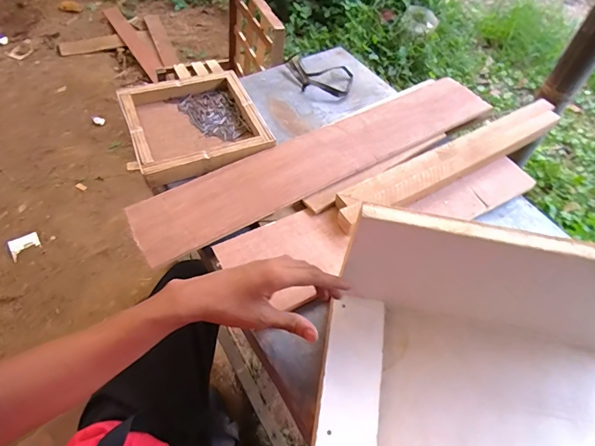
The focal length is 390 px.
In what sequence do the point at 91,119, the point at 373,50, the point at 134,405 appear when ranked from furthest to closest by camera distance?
the point at 373,50 > the point at 91,119 > the point at 134,405

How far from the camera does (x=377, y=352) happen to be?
18.23 inches

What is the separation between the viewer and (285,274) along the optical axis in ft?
1.27

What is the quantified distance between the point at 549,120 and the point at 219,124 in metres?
0.64

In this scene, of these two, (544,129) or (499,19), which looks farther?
(499,19)

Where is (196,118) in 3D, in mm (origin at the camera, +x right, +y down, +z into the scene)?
(-193, -201, 739)

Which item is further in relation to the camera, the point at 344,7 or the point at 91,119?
the point at 344,7

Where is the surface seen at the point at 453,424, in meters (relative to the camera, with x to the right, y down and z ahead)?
(0.178, 0.231, 0.441)

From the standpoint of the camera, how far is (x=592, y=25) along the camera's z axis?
0.95 meters

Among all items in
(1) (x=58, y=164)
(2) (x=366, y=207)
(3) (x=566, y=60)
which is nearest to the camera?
(2) (x=366, y=207)

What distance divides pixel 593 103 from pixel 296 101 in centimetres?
207.4

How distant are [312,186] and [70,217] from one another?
3.606ft

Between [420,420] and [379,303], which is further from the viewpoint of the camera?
[379,303]

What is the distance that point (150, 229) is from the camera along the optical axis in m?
0.57

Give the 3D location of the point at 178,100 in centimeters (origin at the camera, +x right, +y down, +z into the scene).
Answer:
(-23.8, -24.4, 77.0)

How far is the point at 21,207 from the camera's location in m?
1.37

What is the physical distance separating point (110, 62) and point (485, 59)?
2078 mm

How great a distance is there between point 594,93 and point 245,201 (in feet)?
7.78

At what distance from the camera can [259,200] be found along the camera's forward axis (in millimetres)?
602

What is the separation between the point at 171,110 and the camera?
75.1 centimetres

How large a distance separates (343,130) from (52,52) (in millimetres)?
2019

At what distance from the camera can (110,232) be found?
4.331 ft

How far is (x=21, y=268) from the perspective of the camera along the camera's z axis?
4.053 feet
